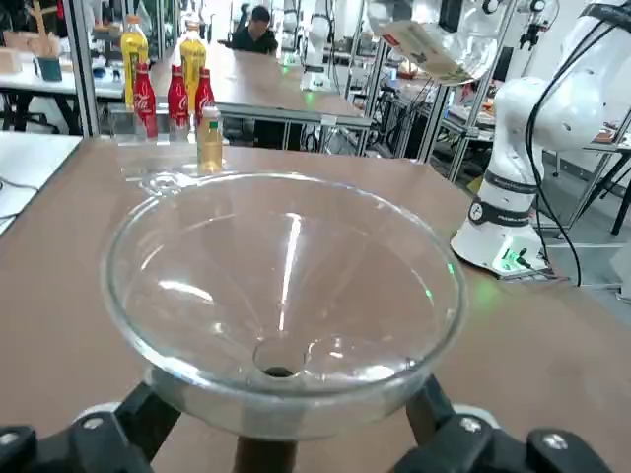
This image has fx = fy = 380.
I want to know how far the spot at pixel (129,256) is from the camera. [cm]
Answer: 13 cm, roughly.
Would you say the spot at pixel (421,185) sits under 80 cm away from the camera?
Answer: No
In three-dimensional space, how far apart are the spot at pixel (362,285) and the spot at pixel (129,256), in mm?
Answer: Somewhere around 95 mm.
